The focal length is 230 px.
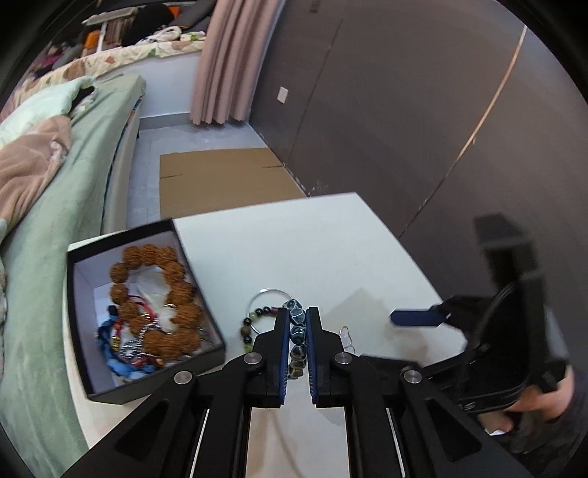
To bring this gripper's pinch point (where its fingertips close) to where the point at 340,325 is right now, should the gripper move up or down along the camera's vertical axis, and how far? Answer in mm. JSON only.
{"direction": "down", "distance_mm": 36}

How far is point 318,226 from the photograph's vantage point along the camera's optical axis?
0.296 meters

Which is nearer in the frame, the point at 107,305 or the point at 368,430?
the point at 368,430

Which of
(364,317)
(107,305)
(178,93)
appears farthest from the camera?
(178,93)

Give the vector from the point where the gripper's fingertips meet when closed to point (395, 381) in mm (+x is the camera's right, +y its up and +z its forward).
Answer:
(36, -10, -65)

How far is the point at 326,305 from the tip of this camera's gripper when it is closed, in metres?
0.104

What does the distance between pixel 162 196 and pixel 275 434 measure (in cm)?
98.1

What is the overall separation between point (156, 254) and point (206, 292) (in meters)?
0.063

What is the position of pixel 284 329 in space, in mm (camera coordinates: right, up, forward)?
(-5, -33, 98)

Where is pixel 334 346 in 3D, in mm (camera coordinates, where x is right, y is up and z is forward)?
(16, -37, 86)

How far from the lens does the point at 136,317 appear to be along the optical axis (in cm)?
14.2

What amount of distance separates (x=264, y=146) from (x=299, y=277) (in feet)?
4.347

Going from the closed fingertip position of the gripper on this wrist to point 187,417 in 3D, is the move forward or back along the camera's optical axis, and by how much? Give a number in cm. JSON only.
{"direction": "back", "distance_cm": 8.2}

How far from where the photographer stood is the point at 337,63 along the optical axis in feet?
2.240

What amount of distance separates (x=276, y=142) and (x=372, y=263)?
3.889ft

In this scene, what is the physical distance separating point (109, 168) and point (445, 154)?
0.947 metres

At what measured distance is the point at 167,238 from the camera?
0.550 feet

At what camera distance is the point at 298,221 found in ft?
0.956

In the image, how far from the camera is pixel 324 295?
0.235 metres

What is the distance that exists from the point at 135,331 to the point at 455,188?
70.7 cm

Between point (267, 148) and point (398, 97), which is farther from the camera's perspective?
point (267, 148)

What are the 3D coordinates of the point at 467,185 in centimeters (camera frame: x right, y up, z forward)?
(46.0, 18.9, 45.3)

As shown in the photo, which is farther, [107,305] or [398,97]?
[398,97]

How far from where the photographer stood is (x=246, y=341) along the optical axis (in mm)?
180

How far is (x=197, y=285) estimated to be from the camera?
138 millimetres

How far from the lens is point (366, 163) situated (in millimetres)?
740

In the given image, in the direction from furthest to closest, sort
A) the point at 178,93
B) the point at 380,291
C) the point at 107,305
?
the point at 178,93
the point at 380,291
the point at 107,305
